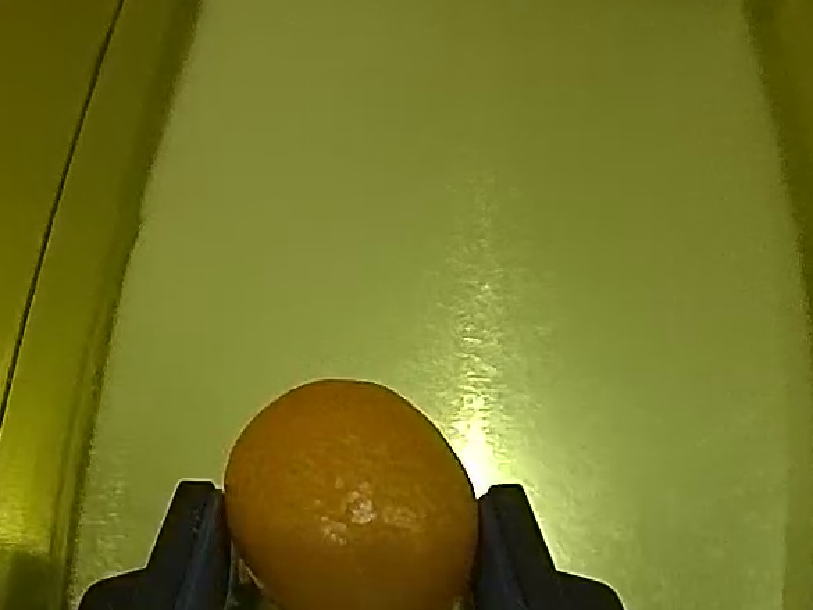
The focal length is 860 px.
To bring the gold metal tray at [530, 61] to the horizontal middle of the image, push it to the left.
In this photo, the way the orange at [352, 513] must go, left or right, to reach the gold metal tray at [530, 61] is right.
Distance to the camera of the orange at [352, 513], compared with the gold metal tray at [530, 61]: closer.
